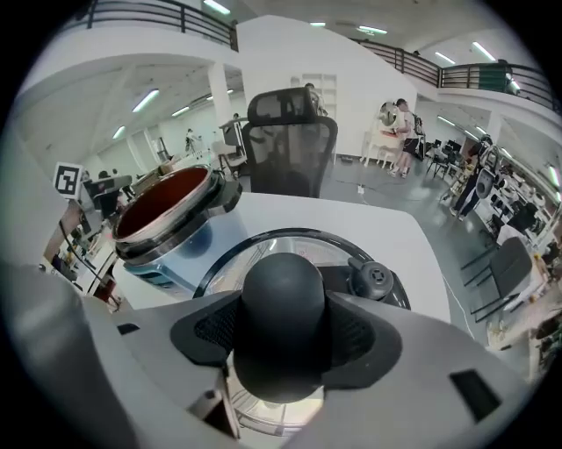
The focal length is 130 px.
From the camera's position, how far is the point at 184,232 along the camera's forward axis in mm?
135

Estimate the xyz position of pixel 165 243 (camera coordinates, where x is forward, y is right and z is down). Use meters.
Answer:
(0.125, -0.139, 0.020)

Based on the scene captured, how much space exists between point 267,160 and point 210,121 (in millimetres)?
6195

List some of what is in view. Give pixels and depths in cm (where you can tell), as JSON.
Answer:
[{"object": "open pressure cooker", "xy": [162, 210]}, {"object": "glass lid", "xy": [262, 249]}, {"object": "black knob", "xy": [284, 295], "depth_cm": 8.7}]

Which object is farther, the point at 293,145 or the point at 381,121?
the point at 381,121

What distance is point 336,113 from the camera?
88.75 inches

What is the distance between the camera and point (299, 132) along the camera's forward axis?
544mm

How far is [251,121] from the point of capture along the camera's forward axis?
577 millimetres

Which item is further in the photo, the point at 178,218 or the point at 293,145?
the point at 293,145

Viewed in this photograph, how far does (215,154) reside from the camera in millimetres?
1815

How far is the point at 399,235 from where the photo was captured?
12.37 inches

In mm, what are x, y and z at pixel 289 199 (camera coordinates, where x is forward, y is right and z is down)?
(466, 17, -96)

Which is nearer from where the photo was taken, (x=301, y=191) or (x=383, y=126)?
(x=301, y=191)

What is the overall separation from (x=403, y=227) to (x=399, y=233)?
0.04 meters

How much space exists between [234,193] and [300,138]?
0.55m

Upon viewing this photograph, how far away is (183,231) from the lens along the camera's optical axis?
0.440ft

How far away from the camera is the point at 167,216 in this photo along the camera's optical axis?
0.398 feet

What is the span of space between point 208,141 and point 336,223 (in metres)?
6.95
